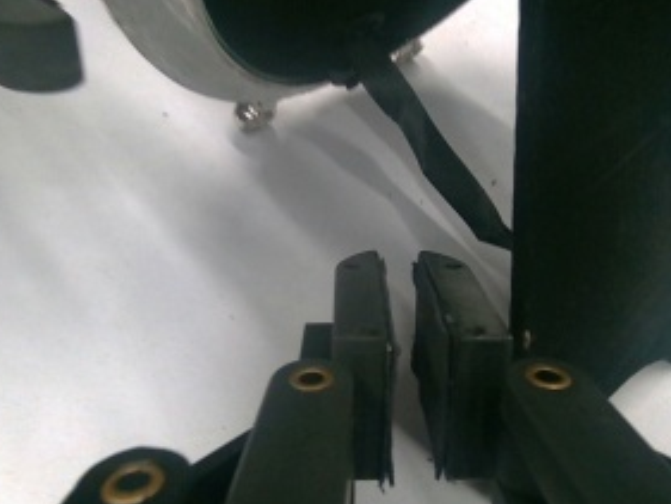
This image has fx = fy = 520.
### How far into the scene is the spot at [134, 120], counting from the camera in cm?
~16.3 cm.

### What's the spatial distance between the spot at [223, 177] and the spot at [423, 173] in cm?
~5.8 cm.

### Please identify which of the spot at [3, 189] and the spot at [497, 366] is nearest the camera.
The spot at [497, 366].

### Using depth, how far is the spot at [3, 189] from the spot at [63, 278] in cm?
~3.7 cm.

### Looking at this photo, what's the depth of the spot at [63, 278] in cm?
~13.3 cm.

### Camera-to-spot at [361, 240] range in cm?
~14.0 cm.

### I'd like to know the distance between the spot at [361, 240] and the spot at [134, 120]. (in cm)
~8.1 cm.

